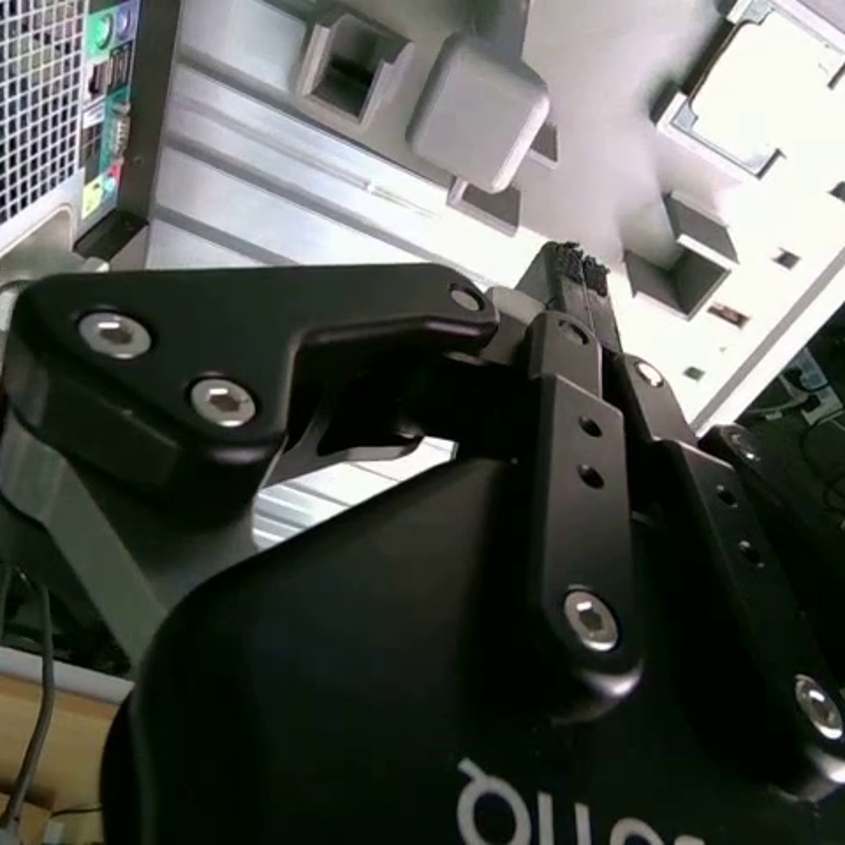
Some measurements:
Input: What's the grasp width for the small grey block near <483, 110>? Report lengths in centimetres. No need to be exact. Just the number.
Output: 3
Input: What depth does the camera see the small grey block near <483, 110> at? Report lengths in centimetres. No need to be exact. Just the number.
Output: 17
